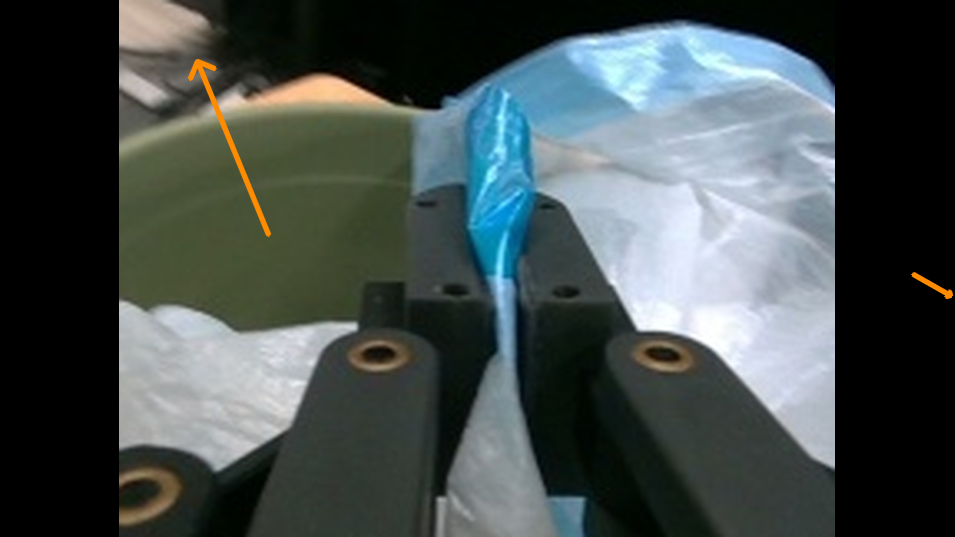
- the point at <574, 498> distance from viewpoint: 9 cm
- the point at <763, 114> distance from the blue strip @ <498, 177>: 8 cm
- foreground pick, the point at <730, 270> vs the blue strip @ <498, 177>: The blue strip @ <498, 177>
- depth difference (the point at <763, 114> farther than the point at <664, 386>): 9 cm
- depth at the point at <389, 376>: 7 cm
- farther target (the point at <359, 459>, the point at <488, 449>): The point at <488, 449>
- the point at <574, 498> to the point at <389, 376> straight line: 3 cm
